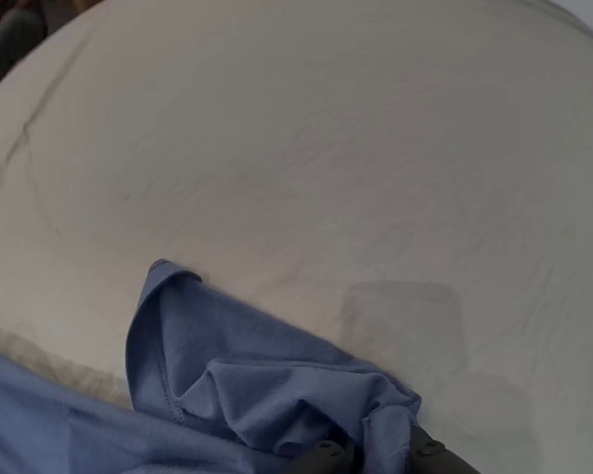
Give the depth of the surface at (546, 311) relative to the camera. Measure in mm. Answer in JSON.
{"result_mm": 110}

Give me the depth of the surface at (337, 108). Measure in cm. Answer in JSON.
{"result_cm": 19.2}

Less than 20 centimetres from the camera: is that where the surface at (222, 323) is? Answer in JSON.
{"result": true}

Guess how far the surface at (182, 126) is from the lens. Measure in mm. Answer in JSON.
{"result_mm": 201}

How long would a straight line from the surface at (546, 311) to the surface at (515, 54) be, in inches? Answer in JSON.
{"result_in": 12.1}

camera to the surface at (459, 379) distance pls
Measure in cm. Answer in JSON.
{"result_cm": 10.2}

